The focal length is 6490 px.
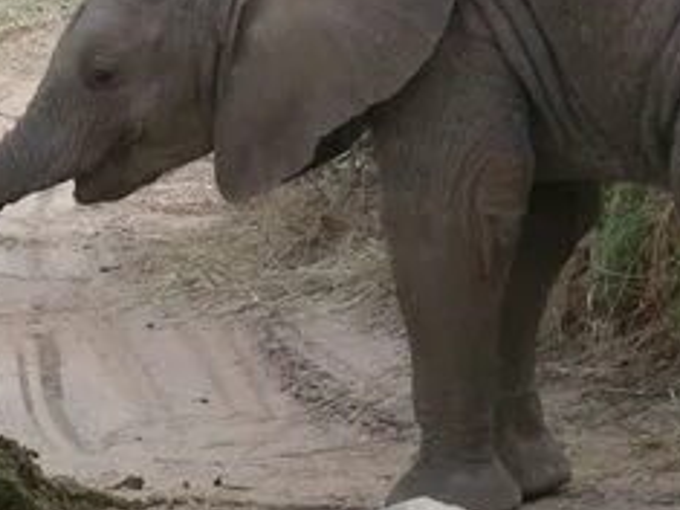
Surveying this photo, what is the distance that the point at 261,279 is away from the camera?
74.4 ft

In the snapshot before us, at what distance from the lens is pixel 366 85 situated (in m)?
15.6

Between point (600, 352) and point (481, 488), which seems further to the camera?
point (600, 352)

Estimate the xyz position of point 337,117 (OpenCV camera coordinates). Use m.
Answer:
(-0.01, -0.33, 15.76)

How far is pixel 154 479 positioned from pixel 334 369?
7.41ft

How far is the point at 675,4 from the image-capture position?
1529 cm

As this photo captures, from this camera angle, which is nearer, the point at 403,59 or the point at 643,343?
the point at 403,59

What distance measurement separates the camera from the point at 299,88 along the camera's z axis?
15.9 meters

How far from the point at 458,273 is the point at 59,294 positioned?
7340 mm

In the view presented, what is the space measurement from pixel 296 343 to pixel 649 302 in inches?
84.3

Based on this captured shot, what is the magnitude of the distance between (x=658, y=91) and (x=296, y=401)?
194 inches

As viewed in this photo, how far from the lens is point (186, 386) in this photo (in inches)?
818

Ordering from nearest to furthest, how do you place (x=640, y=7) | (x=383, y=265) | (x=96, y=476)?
(x=640, y=7) < (x=96, y=476) < (x=383, y=265)

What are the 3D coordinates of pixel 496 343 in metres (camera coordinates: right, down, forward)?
(0.39, 0.22, 16.38)

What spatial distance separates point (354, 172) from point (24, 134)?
667cm

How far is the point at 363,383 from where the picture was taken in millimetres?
20297

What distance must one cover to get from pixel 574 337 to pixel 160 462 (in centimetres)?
177

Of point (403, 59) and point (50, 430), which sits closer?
point (403, 59)

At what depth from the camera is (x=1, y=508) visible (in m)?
16.4

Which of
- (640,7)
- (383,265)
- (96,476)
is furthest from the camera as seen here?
(383,265)

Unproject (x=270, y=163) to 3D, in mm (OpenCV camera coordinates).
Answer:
(-172, -226, 16078)

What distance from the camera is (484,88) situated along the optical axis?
1568cm

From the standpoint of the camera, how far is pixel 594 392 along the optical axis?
1941cm
